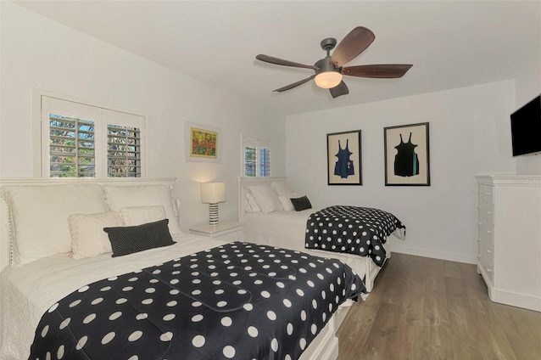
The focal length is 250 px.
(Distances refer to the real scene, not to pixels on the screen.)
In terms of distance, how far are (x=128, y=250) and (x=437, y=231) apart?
4.12 meters

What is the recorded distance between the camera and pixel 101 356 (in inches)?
31.4

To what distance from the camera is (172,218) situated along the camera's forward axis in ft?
7.82

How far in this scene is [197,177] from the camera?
3297 millimetres

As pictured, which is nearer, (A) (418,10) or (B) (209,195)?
(A) (418,10)

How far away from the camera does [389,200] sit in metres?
4.14

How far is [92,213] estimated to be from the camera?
1890mm

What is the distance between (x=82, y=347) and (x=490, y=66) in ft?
14.0

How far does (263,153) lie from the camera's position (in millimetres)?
4638

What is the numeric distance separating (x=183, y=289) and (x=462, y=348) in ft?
6.71

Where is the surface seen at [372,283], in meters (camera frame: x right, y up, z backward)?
(1.17, -1.18, -2.81)

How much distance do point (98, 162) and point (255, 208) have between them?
7.19 feet

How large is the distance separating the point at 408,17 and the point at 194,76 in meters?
2.42

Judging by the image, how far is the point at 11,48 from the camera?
6.03ft

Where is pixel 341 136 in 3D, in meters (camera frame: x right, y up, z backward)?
(1.32, 0.81, -4.57)

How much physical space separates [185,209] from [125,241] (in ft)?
4.46

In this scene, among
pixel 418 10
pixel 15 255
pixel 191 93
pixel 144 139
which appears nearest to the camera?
pixel 15 255

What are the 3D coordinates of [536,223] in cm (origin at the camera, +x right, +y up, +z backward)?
(247, -41, -228)

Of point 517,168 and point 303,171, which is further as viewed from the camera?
point 303,171

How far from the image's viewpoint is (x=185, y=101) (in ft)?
10.3

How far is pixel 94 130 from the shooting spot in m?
2.29

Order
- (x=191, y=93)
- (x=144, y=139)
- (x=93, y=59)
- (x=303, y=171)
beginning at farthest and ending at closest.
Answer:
1. (x=303, y=171)
2. (x=191, y=93)
3. (x=144, y=139)
4. (x=93, y=59)
